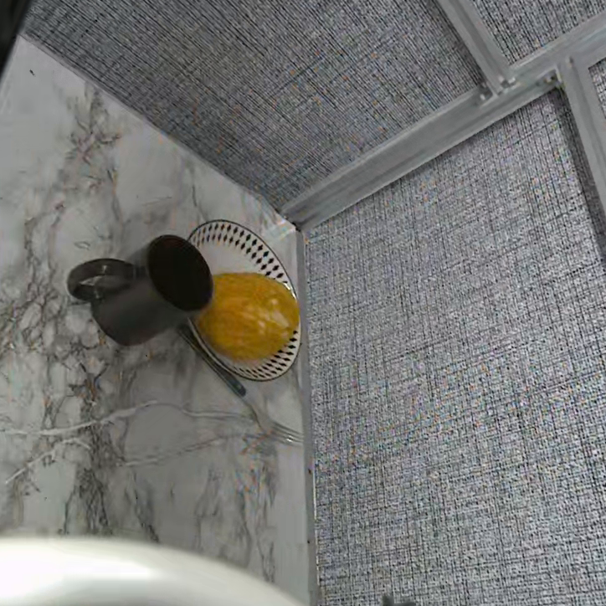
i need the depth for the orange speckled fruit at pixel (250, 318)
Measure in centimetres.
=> 67.3
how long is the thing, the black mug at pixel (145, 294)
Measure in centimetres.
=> 12.2
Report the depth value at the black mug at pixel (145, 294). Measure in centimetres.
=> 54.0
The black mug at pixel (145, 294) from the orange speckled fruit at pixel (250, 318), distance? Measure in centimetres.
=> 15.3
